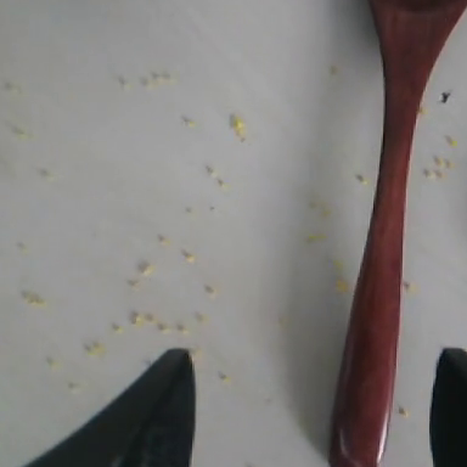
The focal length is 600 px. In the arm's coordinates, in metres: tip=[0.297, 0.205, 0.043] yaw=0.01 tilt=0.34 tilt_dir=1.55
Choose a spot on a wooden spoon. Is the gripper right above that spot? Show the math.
Wooden spoon: pixel (416, 1)
Going straight down, the gripper lands at: (311, 339)
Gap right in the picture ≈ 0.027 m
Gap up in the picture ≈ 0.095 m
Picture right, in the arm's axes = (cos(yaw), sin(yaw)) = (cos(0.01), sin(0.01)) = (1.000, 0.010)
Picture up, in the arm's axes = (-sin(yaw), cos(yaw)) = (-0.010, 1.000)
Move = gap right × picture right + gap up × picture up = 0.027 × (1.000, 0.010) + 0.095 × (-0.010, 1.000) = (0.026, 0.095) m
Goal = tip + move = (0.297, 0.205) + (0.026, 0.095) = (0.323, 0.300) m
Length of the move = √(0.026² + 0.095²) = 0.098 m
Lined up (within 0.02 m)? 0.098 ≥ 0.02, so no
